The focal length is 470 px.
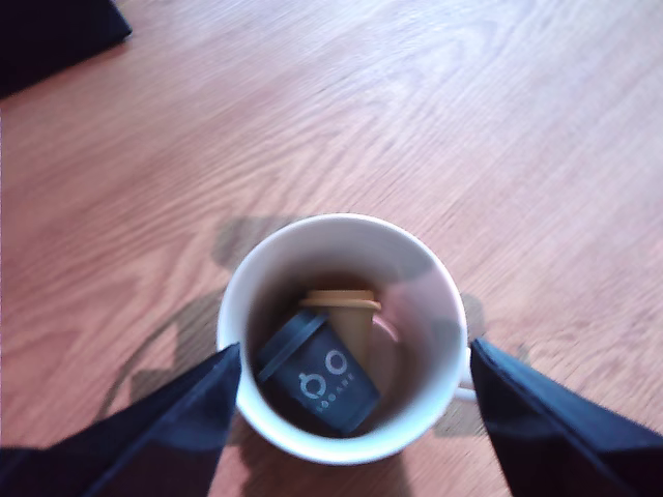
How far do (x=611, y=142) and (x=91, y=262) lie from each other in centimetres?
29.9

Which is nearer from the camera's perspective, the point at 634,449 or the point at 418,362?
the point at 634,449

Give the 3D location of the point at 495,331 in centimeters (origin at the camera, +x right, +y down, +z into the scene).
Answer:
(8.3, 4.1, 23.7)

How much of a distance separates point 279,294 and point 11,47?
0.232 m

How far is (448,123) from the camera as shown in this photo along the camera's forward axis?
0.920ft

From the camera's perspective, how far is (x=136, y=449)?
8.1 cm

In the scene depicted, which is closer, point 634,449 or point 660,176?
point 634,449

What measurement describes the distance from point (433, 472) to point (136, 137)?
234 mm

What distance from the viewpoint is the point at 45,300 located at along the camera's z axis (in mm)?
234

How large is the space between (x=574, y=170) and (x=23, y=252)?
30.3cm

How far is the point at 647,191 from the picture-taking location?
0.269m

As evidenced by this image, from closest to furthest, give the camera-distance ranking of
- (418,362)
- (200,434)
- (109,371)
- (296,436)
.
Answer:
(200,434)
(296,436)
(418,362)
(109,371)

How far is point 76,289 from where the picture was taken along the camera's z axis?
0.237m

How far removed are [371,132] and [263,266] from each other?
0.459ft

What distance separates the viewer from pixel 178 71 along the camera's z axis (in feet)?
0.941

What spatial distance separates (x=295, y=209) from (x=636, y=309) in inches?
7.27

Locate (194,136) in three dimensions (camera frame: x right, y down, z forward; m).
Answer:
(-0.078, -0.065, 0.271)

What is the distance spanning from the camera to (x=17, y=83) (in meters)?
0.273

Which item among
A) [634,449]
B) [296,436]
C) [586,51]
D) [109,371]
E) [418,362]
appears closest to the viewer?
[634,449]

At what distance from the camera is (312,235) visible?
0.174m

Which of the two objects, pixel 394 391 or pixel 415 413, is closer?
pixel 415 413

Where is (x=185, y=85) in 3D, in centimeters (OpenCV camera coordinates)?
(-8.7, -9.9, 28.3)

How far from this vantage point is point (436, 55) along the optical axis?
29.9 centimetres
